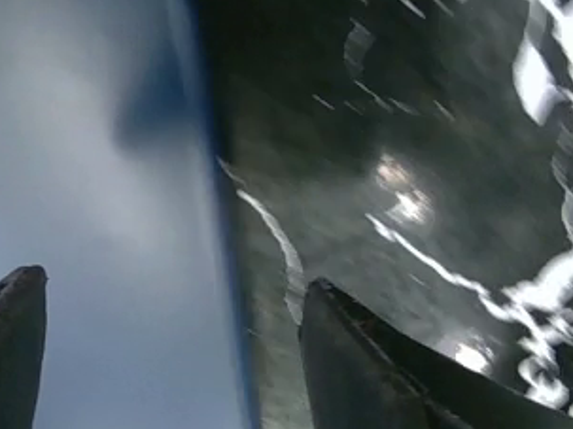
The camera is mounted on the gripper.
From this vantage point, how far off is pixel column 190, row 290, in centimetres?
About 19.4 centimetres.
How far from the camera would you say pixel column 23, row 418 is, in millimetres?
About 132 millimetres.
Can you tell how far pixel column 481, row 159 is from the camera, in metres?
About 0.178 metres.
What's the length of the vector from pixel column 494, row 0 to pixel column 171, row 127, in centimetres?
About 7.5 centimetres.
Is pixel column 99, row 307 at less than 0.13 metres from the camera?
Nope.
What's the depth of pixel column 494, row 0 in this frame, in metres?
About 0.161 metres.
